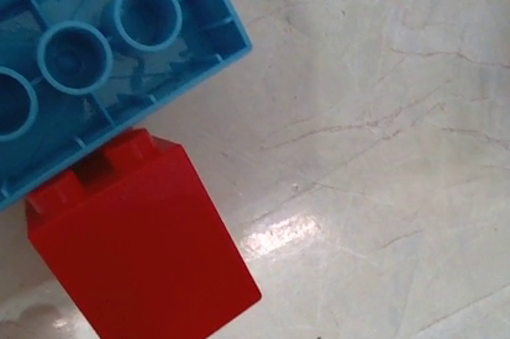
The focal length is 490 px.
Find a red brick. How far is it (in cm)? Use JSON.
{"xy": [143, 254], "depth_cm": 9.1}
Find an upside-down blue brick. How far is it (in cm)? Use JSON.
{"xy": [53, 69], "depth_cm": 8.8}
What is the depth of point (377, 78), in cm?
14.3
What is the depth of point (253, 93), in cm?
12.8
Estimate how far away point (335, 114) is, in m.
0.140
